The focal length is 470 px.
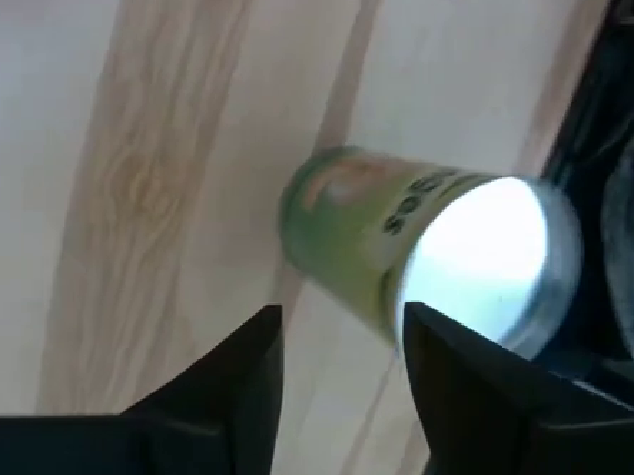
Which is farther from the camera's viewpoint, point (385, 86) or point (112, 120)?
point (385, 86)

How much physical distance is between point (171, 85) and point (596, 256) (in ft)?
1.82

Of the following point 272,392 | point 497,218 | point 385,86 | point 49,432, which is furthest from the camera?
point 385,86

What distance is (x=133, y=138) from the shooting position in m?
0.18

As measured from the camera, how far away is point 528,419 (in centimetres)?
5.9

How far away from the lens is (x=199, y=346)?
20.9 cm

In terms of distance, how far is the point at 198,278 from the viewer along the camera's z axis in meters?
0.20

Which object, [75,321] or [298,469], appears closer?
[75,321]

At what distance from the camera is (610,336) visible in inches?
23.29

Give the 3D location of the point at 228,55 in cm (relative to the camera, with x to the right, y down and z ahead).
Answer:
(-3.6, -7.3, 18.5)

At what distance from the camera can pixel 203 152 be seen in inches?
7.48

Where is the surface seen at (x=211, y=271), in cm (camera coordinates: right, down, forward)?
(-4.7, 1.5, 20.3)

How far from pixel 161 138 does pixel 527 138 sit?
189 millimetres

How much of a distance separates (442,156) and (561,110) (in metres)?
0.08

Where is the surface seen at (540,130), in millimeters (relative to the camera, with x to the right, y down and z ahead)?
(120, -58, 254)

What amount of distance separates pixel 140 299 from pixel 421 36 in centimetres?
17.4

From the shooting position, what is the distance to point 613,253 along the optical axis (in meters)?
0.56

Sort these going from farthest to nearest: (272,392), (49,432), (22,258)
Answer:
(22,258), (272,392), (49,432)

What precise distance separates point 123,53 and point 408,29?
125mm

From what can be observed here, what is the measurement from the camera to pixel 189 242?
19.6 centimetres

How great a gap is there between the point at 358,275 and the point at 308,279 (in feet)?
0.25

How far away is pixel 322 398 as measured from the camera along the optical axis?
9.72 inches

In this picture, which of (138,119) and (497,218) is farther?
(138,119)
